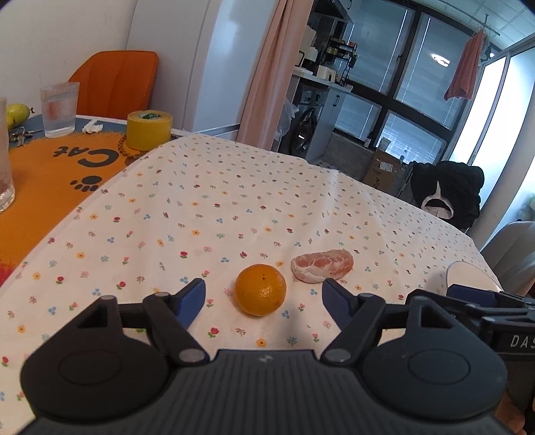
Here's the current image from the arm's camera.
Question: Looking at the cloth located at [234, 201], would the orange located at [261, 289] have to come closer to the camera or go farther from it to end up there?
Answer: farther

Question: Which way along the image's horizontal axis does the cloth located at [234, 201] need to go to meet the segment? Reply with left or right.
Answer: right

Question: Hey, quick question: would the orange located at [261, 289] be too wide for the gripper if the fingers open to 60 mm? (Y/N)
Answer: N

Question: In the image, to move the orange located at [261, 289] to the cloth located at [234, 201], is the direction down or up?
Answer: up

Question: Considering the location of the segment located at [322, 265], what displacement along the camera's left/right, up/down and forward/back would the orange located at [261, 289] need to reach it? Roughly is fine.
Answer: 55 mm to the right, 9 mm up, 50 mm forward

